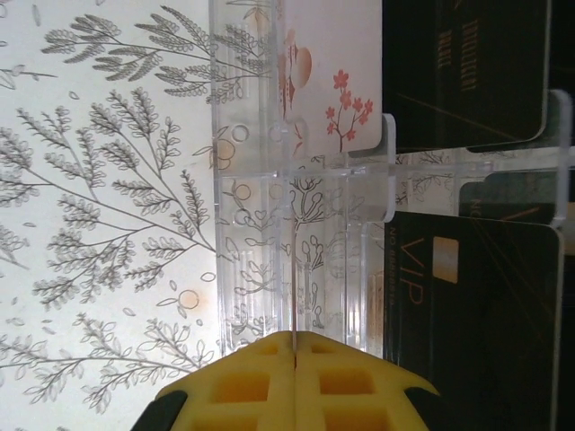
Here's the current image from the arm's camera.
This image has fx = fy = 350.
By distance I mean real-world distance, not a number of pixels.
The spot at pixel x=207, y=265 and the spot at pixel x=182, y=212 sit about 2.6 cm from each other.
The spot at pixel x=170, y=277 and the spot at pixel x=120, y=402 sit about 6.5 cm from each other.
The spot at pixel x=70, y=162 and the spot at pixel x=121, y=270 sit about 5.3 cm from each other.
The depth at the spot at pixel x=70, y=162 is 15.3 cm.
